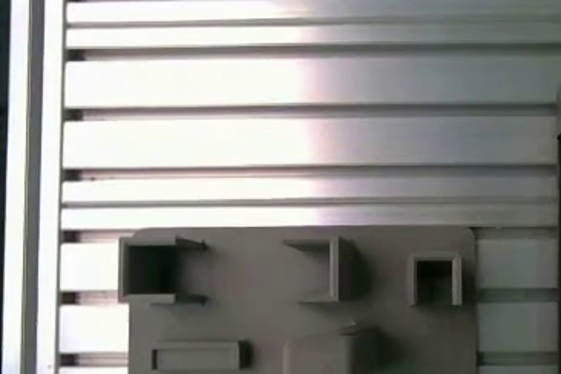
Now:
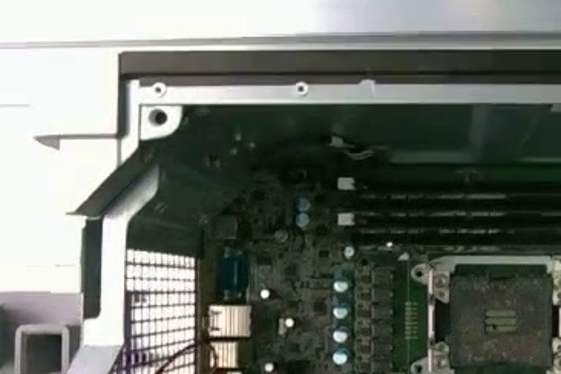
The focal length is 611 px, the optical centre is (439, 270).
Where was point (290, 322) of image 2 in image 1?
out of view
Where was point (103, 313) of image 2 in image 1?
out of view
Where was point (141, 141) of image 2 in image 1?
out of view
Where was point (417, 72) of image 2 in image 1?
out of view
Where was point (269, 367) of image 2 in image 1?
out of view
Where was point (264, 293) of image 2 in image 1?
out of view
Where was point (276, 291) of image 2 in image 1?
out of view
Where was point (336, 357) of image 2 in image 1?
out of view
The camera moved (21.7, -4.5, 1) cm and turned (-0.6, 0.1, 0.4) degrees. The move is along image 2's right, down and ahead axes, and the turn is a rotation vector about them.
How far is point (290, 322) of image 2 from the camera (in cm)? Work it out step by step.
Same point in image 1: out of view, so can't triangulate
Depth ≈ 34.5 cm
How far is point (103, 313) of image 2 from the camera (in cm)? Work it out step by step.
Same point in image 1: out of view, so can't triangulate
Depth ≈ 22.3 cm
